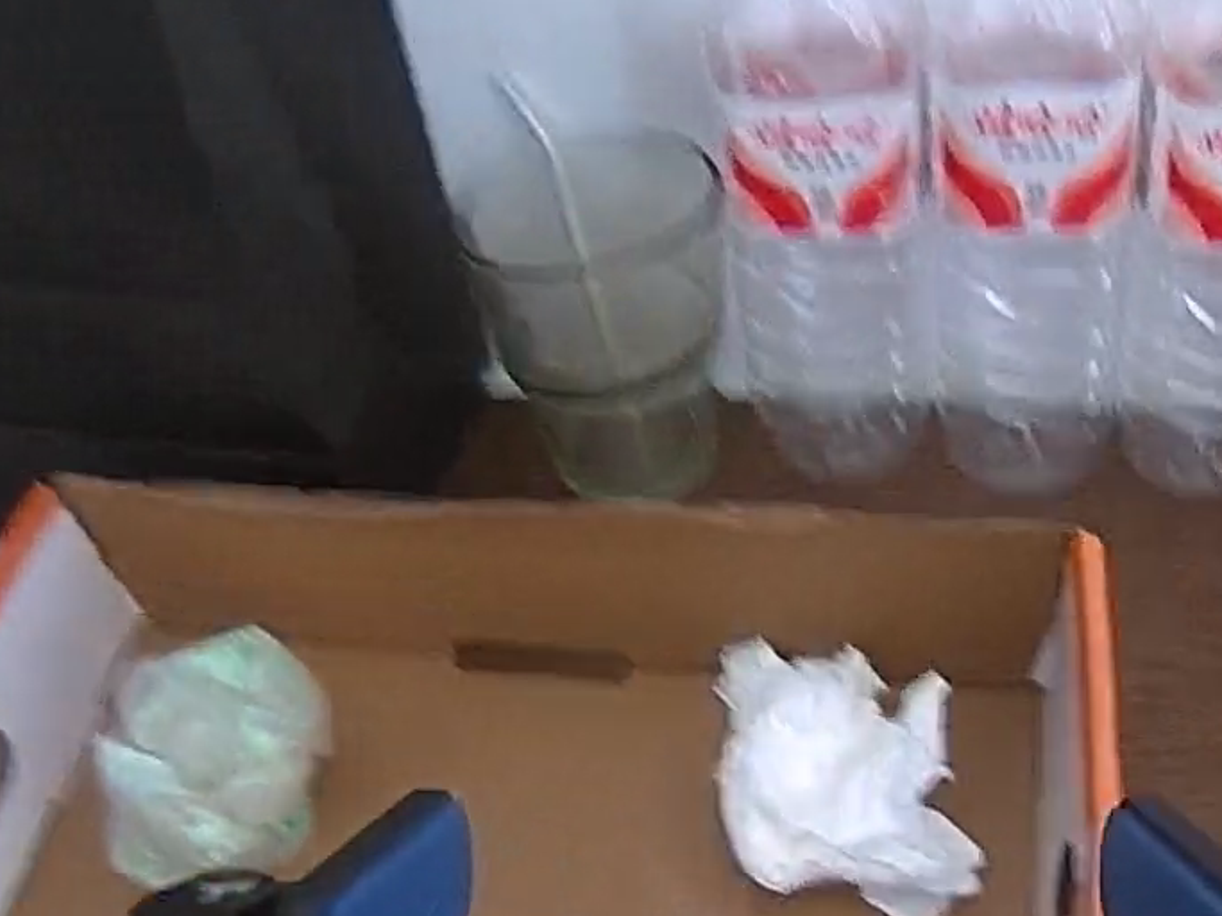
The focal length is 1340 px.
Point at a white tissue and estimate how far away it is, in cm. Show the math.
Position in the image: (820, 775)
Opposite edges: (850, 648), (850, 882)
Span in pixels = 882 - 648 = 234 px
True span ~ 6.3 cm
Depth = focal length * true span / span in pixels = 1340 * 6.3 / 234 = 36.1 cm
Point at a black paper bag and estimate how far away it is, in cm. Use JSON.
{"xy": [25, 0], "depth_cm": 29.4}
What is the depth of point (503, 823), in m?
0.371
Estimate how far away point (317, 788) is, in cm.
38.3
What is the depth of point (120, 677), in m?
0.414
